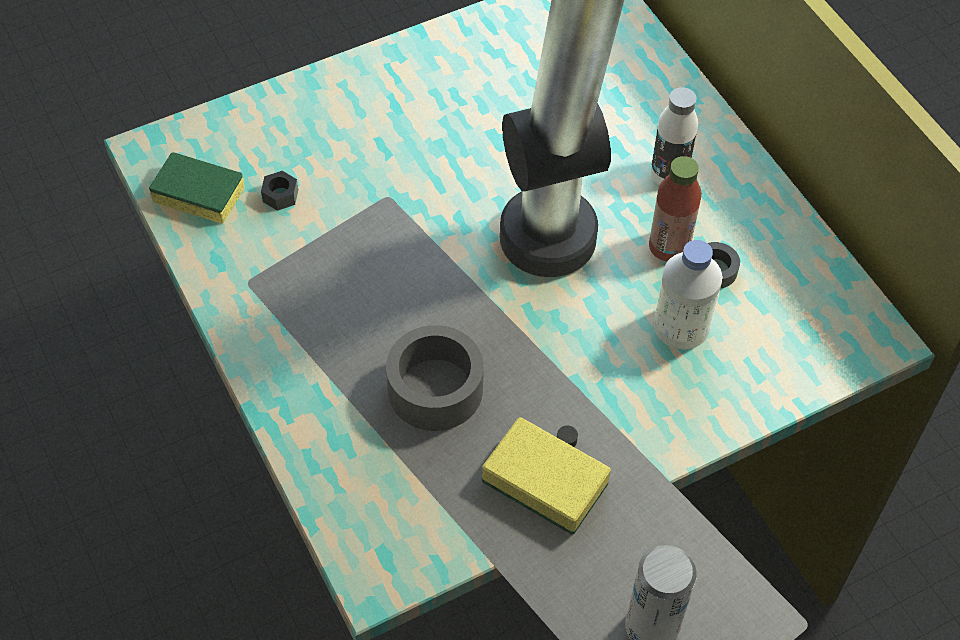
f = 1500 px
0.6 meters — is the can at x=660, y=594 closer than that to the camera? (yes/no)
no

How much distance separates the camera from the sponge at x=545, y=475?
about 1.52 meters

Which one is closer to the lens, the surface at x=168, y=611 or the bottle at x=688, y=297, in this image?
the bottle at x=688, y=297

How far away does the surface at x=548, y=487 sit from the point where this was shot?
about 1.52 meters

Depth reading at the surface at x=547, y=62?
about 1.42 meters

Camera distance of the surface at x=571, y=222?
about 1.67 meters

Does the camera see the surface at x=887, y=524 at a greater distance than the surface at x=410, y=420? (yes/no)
yes

